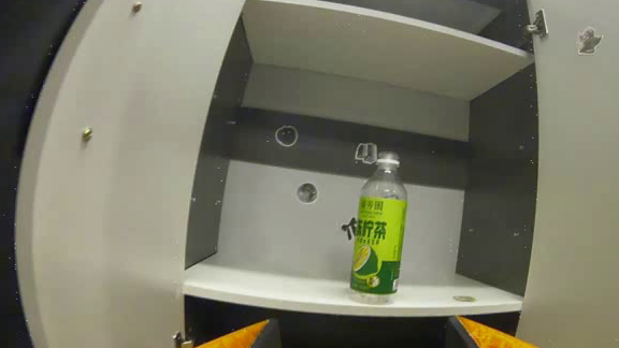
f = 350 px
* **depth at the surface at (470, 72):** 543 millimeters
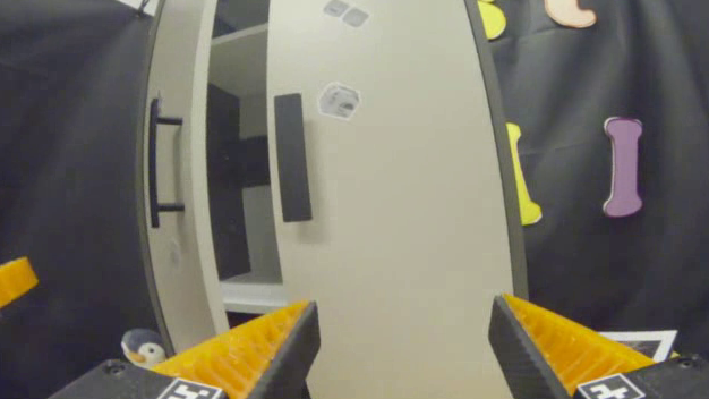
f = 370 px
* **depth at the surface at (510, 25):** 834 millimeters
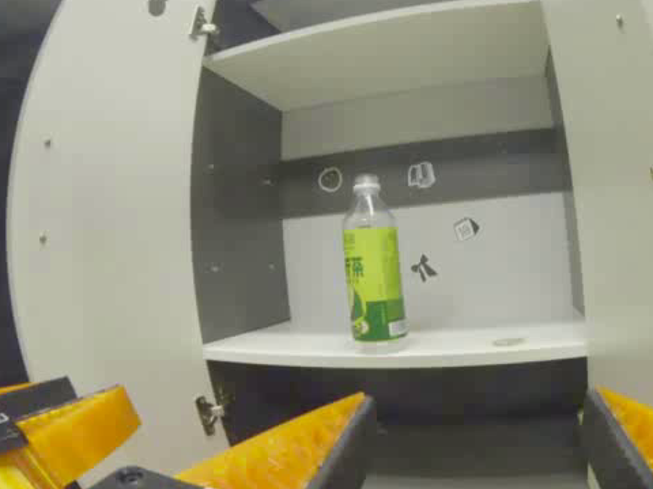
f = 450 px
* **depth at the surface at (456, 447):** 591 millimeters
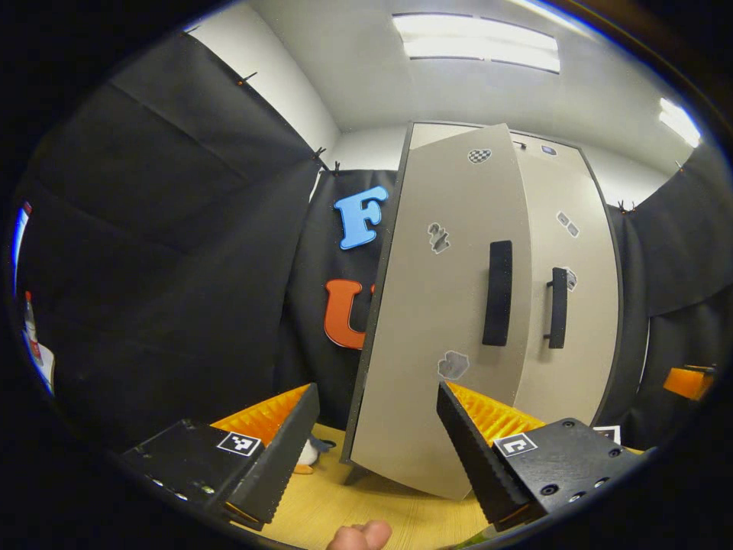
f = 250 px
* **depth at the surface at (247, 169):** 697 millimeters
